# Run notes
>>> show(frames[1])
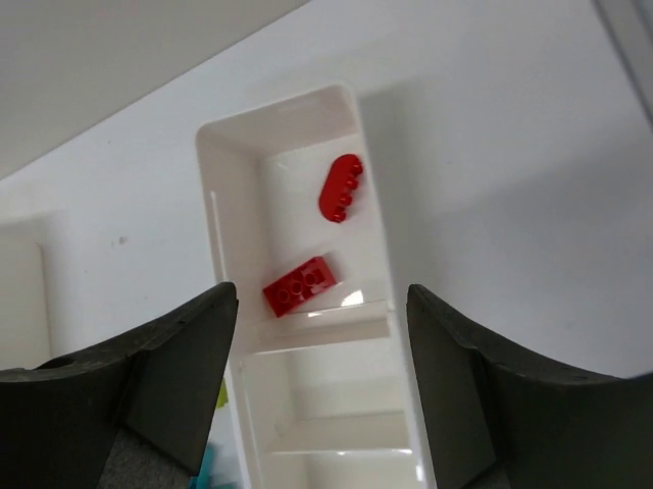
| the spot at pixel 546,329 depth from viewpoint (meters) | 0.34 |
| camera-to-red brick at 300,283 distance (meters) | 0.38 |
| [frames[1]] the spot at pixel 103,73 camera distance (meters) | 0.39 |
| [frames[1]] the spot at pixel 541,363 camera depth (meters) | 0.08 |
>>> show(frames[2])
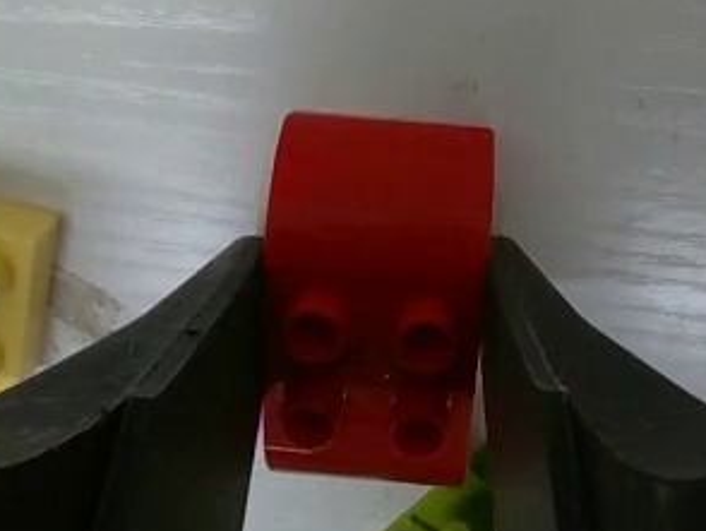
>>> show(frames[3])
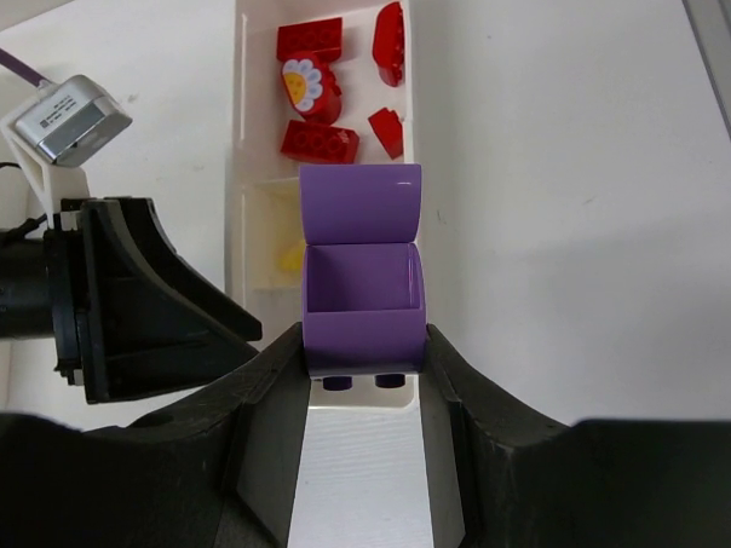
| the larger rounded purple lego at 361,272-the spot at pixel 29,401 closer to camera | larger rounded purple lego at 361,272 |
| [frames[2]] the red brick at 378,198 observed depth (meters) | 0.13 |
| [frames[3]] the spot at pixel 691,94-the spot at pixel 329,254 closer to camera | spot at pixel 329,254 |
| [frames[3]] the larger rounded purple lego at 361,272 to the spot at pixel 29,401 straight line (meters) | 0.53 |
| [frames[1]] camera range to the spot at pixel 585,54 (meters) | 0.33 |
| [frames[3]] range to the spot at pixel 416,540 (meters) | 0.39 |
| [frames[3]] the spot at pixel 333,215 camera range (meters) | 0.12 |
